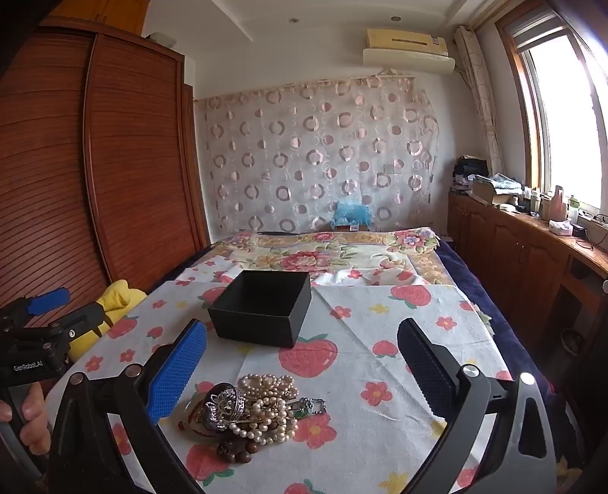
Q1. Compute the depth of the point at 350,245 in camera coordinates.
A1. about 1.38 m

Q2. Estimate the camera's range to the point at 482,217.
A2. about 1.36 m

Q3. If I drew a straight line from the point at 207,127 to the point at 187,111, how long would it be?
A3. about 0.29 m

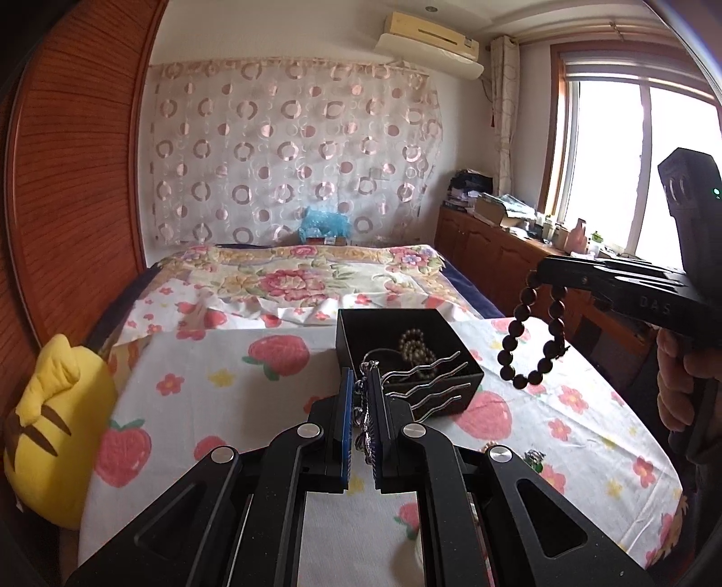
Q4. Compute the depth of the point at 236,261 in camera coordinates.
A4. about 1.23 m

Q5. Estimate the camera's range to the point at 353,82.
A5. about 1.55 m

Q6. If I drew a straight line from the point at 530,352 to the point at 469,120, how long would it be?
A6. about 2.34 m

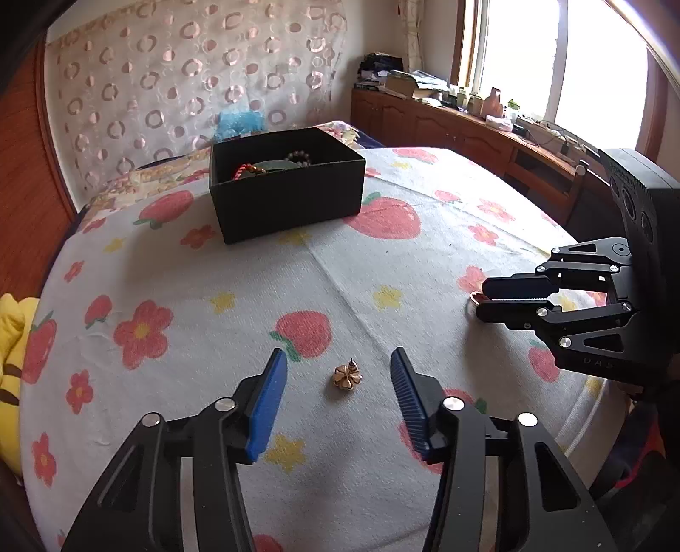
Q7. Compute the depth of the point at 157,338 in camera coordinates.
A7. about 0.14 m

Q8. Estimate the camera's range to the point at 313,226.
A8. about 0.23 m

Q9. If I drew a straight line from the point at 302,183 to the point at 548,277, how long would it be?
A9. about 0.20 m

